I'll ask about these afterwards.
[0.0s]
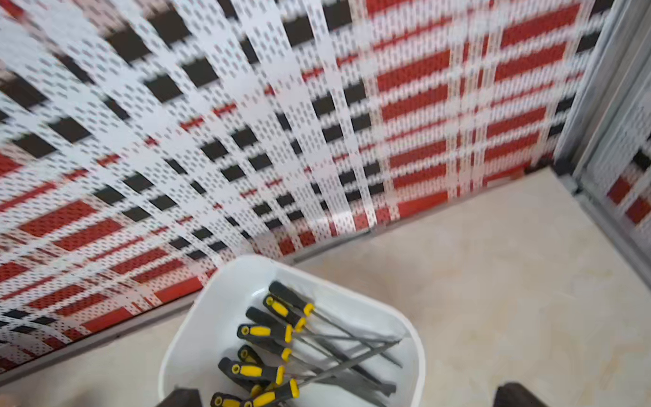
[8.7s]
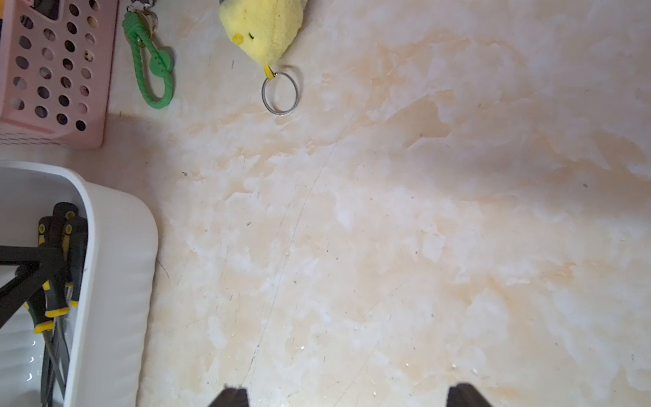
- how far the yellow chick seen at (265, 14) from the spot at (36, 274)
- 260 mm
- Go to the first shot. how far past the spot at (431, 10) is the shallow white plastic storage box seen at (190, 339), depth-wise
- 82 mm
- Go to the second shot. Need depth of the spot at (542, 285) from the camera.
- 180 mm
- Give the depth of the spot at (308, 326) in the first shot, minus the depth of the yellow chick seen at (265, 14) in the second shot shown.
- 144 mm
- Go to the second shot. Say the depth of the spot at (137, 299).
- 260 mm
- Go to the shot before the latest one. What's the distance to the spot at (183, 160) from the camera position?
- 314 mm
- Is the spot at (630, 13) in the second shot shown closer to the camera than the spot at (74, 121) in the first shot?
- yep
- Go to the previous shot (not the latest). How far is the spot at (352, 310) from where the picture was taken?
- 351 mm
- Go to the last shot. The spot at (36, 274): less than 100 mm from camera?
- nope
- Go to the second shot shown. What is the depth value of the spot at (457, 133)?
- 210 mm
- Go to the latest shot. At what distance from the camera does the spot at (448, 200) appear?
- 206 mm
